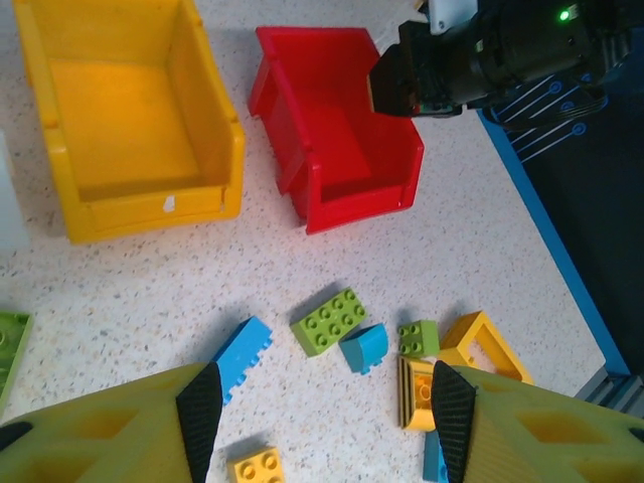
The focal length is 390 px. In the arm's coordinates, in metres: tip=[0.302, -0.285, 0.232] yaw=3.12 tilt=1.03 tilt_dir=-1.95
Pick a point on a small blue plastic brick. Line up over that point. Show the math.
Small blue plastic brick: pixel (249, 339)
Spot straight below the gripper: (162, 414)
Error right in the picture ≈ 0.045 m
Error up in the picture ≈ 0.050 m
Picture right, in the arm's axes = (cos(yaw), sin(yaw)) = (cos(3.12), sin(3.12)) = (-1.000, 0.022)
Picture up, in the arm's axes = (-sin(yaw), cos(yaw)) = (-0.022, -1.000)
Move = error right × picture right + error up × picture up = 0.045 × (-1.000, 0.022) + 0.050 × (-0.022, -1.000) = (-0.046, -0.049) m
Goal = tip + move = (0.302, -0.285) + (-0.046, -0.049) = (0.256, -0.334) m
Distance to move = √((-0.046)² + (-0.049)²) = 0.067 m
Lined up before the move (within 0.02 m)? 0.067 ≥ 0.02, so no
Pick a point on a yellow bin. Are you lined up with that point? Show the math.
Yellow bin: pixel (142, 128)
Spot straight below the gripper: (162, 414)
Error right in the picture ≈ -0.059 m
Error up in the picture ≈ 0.219 m
Picture right, in the arm's axes = (cos(yaw), sin(yaw)) = (cos(3.12), sin(3.12)) = (-1.000, 0.022)
Picture up, in the arm's axes = (-sin(yaw), cos(yaw)) = (-0.022, -1.000)
Move = error right × picture right + error up × picture up = -0.059 × (-1.000, 0.022) + 0.219 × (-0.022, -1.000) = (0.054, -0.220) m
Goal = tip + move = (0.302, -0.285) + (0.054, -0.220) = (0.356, -0.505) m
Distance to move = √(0.054² + (-0.220)²) = 0.227 m
Lined up (within 0.02 m)? 0.227 ≥ 0.02, so no
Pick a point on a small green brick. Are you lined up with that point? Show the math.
Small green brick: pixel (325, 326)
Spot straight below the gripper: (162, 414)
Error right in the picture ≈ 0.113 m
Error up in the picture ≈ 0.071 m
Picture right, in the arm's axes = (cos(yaw), sin(yaw)) = (cos(3.12), sin(3.12)) = (-1.000, 0.022)
Picture up, in the arm's axes = (-sin(yaw), cos(yaw)) = (-0.022, -1.000)
Move = error right × picture right + error up × picture up = 0.113 × (-1.000, 0.022) + 0.071 × (-0.022, -1.000) = (-0.115, -0.069) m
Goal = tip + move = (0.302, -0.285) + (-0.115, -0.069) = (0.187, -0.354) m
Distance to move = √((-0.115)² + (-0.069)²) = 0.134 m
Lined up (within 0.02 m)? 0.134 ≥ 0.02, so no
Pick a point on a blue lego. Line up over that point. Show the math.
Blue lego: pixel (435, 468)
Spot straight below the gripper: (162, 414)
Error right in the picture ≈ 0.229 m
Error up in the picture ≈ -0.036 m
Picture right, in the arm's axes = (cos(yaw), sin(yaw)) = (cos(3.12), sin(3.12)) = (-1.000, 0.022)
Picture up, in the arm's axes = (-sin(yaw), cos(yaw)) = (-0.022, -1.000)
Move = error right × picture right + error up × picture up = 0.229 × (-1.000, 0.022) + (-0.036) × (-0.022, -1.000) = (-0.228, 0.041) m
Goal = tip + move = (0.302, -0.285) + (-0.228, 0.041) = (0.074, -0.244) m
Distance to move = √((-0.228)² + 0.041²) = 0.232 m
Lined up before the move (within 0.02 m)? 0.232 ≥ 0.02, so no
